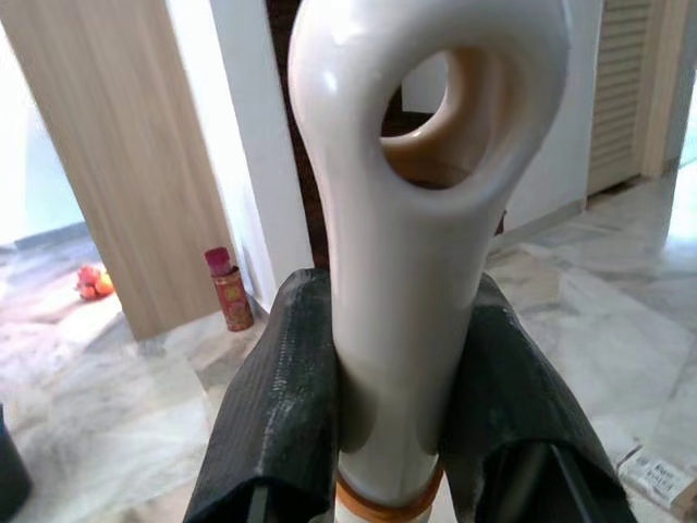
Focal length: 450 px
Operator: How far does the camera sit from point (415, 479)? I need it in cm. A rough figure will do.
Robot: I'd say 8 cm.
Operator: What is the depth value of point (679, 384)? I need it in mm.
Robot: About 1089 mm.
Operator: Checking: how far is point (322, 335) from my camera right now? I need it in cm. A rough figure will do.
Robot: That's 7 cm.
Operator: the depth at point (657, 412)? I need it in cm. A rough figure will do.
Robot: Somewhere near 103 cm.
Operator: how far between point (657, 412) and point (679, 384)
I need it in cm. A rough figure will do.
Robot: That's roughly 12 cm.
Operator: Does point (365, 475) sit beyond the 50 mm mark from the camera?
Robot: Yes
